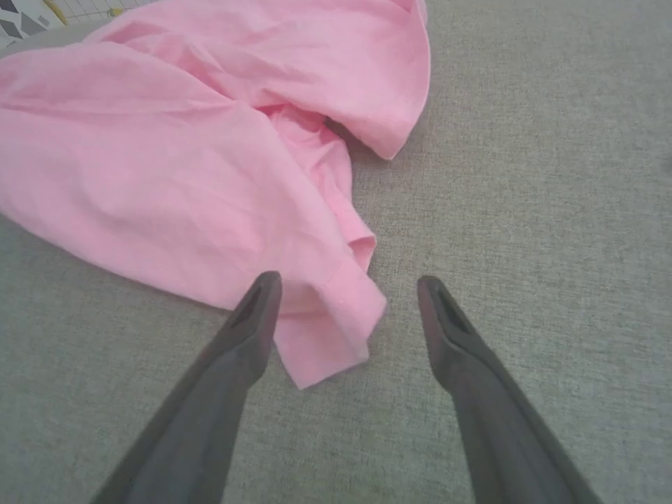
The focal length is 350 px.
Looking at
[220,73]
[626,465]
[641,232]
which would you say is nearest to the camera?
[626,465]

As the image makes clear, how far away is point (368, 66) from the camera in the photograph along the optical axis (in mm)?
179

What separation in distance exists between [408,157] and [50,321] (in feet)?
0.674

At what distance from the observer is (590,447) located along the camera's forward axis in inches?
4.36

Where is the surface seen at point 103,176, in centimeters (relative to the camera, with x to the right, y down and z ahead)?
(-11.4, -3.7, 16.7)

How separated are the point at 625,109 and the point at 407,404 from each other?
7.32 inches

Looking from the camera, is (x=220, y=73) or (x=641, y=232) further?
(x=220, y=73)

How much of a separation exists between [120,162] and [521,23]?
272 millimetres

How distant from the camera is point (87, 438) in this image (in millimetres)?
146

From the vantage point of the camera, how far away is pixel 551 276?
138 mm

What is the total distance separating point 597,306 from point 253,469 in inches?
5.66

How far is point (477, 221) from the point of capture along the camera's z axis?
15.6cm

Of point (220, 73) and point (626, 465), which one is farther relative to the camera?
point (220, 73)

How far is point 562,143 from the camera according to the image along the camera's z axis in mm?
169

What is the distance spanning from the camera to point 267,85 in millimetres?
174

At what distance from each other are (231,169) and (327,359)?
0.302ft

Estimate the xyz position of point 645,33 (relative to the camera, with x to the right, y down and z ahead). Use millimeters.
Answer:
(197, -139, 210)

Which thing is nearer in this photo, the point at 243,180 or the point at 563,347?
the point at 563,347

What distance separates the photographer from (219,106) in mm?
176

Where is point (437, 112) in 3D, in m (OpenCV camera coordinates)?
(0.058, -0.079, 0.196)

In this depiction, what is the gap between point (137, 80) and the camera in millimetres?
189

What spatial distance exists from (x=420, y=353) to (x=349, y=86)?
12.7 cm

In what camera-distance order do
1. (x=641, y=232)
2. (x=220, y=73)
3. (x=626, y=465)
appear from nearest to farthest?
(x=626, y=465) < (x=641, y=232) < (x=220, y=73)
